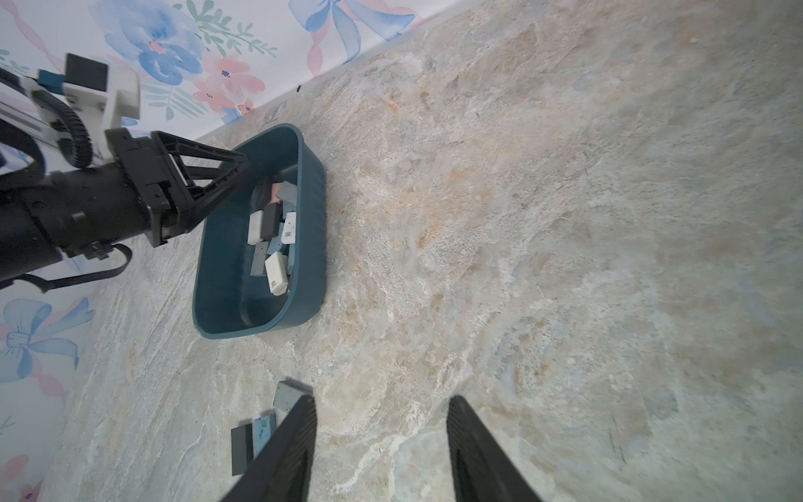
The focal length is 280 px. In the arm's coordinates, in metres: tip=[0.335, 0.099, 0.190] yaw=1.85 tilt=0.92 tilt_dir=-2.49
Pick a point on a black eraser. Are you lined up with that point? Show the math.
Black eraser: at (244, 433)
Going straight down, the gripper lands at: (473, 387)
Gap right in the image: about -0.260 m
Gap up in the image: about -0.052 m
Image right, in the arm's axes = (cos(yaw), sin(yaw)) = (cos(1.85), sin(1.85)) = (-0.276, 0.961)
Image up, in the arm's axes = (-sin(yaw), cos(yaw)) = (-0.961, -0.276)
Move = gap right * image right + gap up * image up = -0.260 * (-0.276, 0.961) + (-0.052) * (-0.961, -0.276) = (0.122, -0.236) m
Target = tip + move = (0.335, 0.099) + (0.122, -0.236) = (0.457, -0.137) m
Distance to move = sqrt(0.122^2 + (-0.236)^2) = 0.266 m
Lined up (within 0.02 m)? 0.266 >= 0.02, so no
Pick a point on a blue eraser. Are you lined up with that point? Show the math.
Blue eraser: at (266, 422)
Going straight down, the gripper lands at: (473, 387)
Gap right in the image: about -0.228 m
Gap up in the image: about -0.040 m
Image right, in the arm's axes = (cos(yaw), sin(yaw)) = (cos(1.85), sin(1.85)) = (-0.276, 0.961)
Image up, in the arm's axes = (-sin(yaw), cos(yaw)) = (-0.961, -0.276)
Move = gap right * image right + gap up * image up = -0.228 * (-0.276, 0.961) + (-0.040) * (-0.961, -0.276) = (0.101, -0.208) m
Target = tip + move = (0.335, 0.099) + (0.101, -0.208) = (0.436, -0.109) m
Distance to move = sqrt(0.101^2 + (-0.208)^2) = 0.231 m
Lined up (within 0.02 m)? 0.231 >= 0.02, so no
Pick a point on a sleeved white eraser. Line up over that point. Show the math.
Sleeved white eraser: at (255, 222)
Going straight down, the gripper lands at: (473, 387)
Gap right in the image: about -0.286 m
Gap up in the image: about 0.200 m
Image right, in the arm's axes = (cos(yaw), sin(yaw)) = (cos(1.85), sin(1.85)) = (-0.276, 0.961)
Image up, in the arm's axes = (-sin(yaw), cos(yaw)) = (-0.961, -0.276)
Move = gap right * image right + gap up * image up = -0.286 * (-0.276, 0.961) + 0.200 * (-0.961, -0.276) = (-0.113, -0.330) m
Target = tip + move = (0.335, 0.099) + (-0.113, -0.330) = (0.222, -0.231) m
Distance to move = sqrt((-0.113)^2 + (-0.330)^2) = 0.349 m
Lined up before moving (within 0.02 m)? 0.349 >= 0.02, so no
